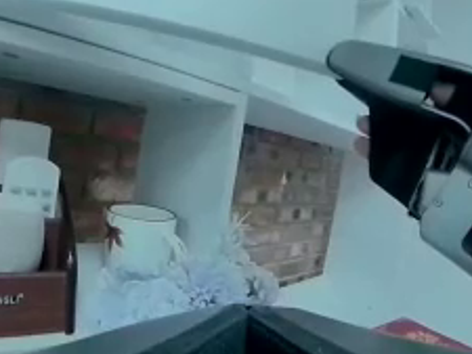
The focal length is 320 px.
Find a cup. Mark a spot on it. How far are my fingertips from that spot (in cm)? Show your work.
Where the fingertips would meet: at (260, 300), depth ≈ 11.0 cm
Cup: at (141, 235), depth ≈ 31.1 cm
Ahead = object depth - fingertip depth = 31.1 - 11.0 = 20.1 cm
Right of the fingertips ≈ -10.7 cm
Down from the fingertips ≈ 3.0 cm
Distance = sqrt(ahead^2 + right^2 + down^2) = sqrt(20.1^2 + (-10.7)^2 + 3.0^2) = 23.0 cm
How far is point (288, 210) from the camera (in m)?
0.929
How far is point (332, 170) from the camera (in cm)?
104.3
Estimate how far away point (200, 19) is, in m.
0.193
